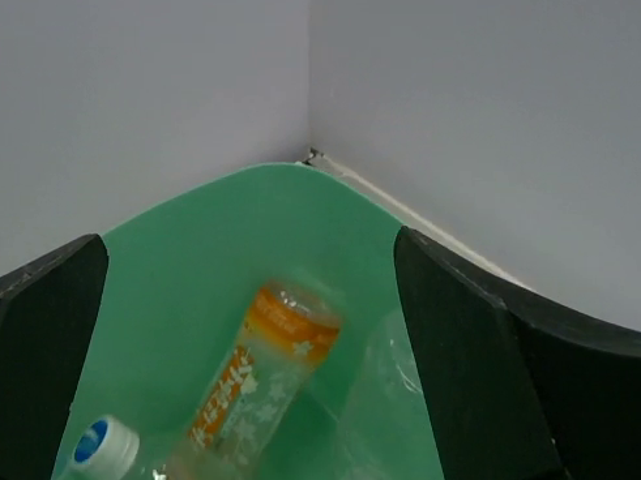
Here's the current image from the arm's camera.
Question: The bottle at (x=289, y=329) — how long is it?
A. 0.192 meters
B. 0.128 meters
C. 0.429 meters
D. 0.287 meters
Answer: B

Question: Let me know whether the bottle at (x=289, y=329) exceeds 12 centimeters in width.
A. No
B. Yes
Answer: A

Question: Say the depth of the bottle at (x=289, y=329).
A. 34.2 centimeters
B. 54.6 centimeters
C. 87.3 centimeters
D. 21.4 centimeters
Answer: A

